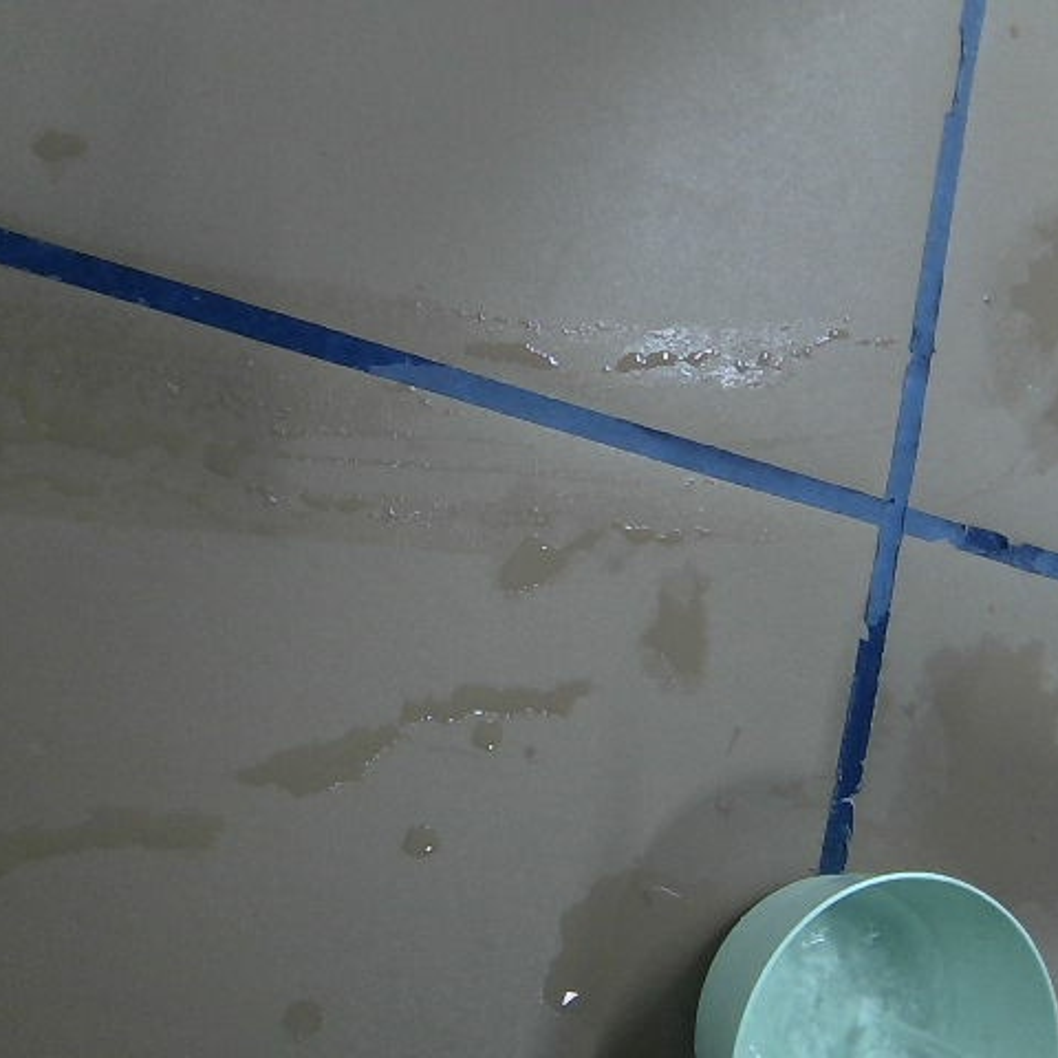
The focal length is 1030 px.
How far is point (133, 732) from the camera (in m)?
0.290
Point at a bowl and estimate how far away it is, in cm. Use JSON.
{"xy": [884, 979], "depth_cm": 34.9}
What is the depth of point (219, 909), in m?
0.294
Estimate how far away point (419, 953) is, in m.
0.310
